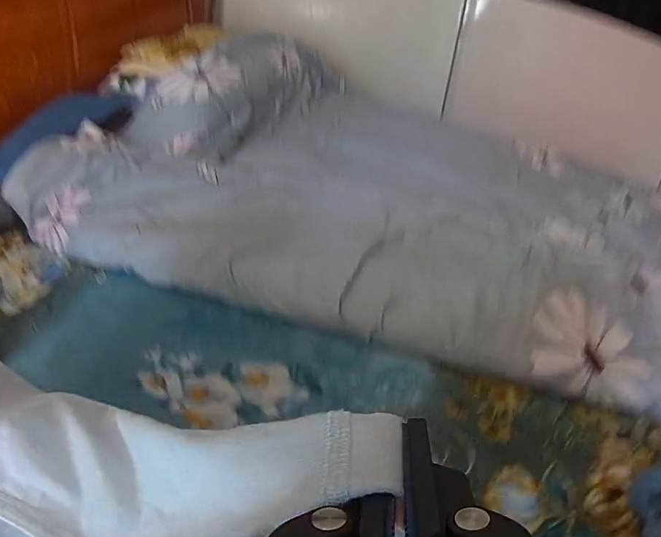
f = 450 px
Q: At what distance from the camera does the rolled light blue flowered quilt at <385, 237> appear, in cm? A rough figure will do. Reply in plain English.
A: The rolled light blue flowered quilt at <385, 237> appears at a camera distance of 72 cm.
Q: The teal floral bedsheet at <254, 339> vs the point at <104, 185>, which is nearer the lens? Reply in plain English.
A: Comparing how far the teal floral bedsheet at <254, 339> and the point at <104, 185> are from the camera, the nearer is the teal floral bedsheet at <254, 339>.
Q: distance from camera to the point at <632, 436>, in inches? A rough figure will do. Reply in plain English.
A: The distance from the camera to the point at <632, 436> is 18 in.
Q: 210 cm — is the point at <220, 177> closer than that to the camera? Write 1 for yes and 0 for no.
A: 1
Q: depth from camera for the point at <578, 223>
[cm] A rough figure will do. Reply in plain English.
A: From where the picture was taken, the point at <578, 223> is about 91 cm away.
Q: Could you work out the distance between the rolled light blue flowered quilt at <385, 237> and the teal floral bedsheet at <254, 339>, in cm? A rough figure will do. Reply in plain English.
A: The distance from the rolled light blue flowered quilt at <385, 237> to the teal floral bedsheet at <254, 339> is 27 cm.
